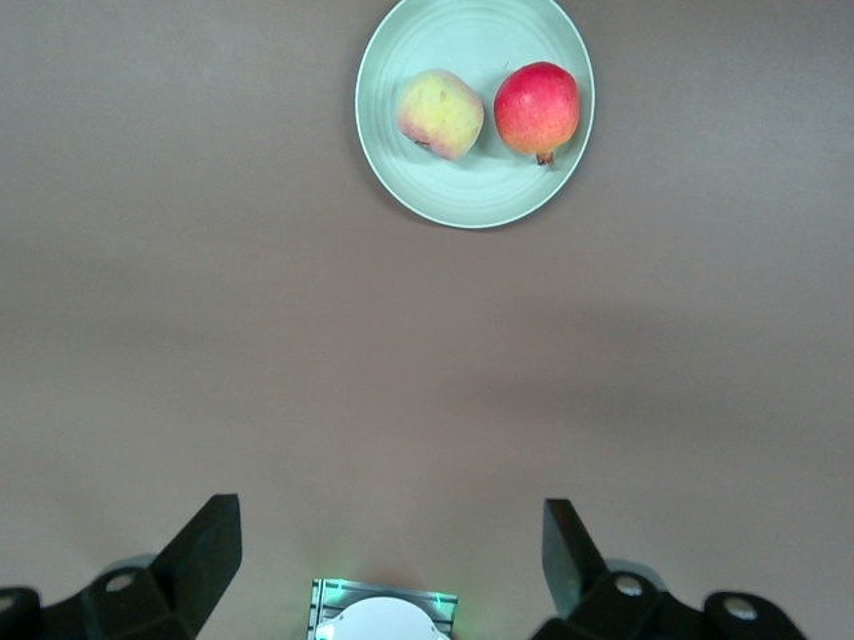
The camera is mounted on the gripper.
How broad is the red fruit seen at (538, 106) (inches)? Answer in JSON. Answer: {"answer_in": 3.0}
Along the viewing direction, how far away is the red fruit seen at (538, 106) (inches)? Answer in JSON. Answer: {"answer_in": 17.4}
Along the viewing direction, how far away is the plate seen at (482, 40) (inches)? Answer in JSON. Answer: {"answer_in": 19.3}
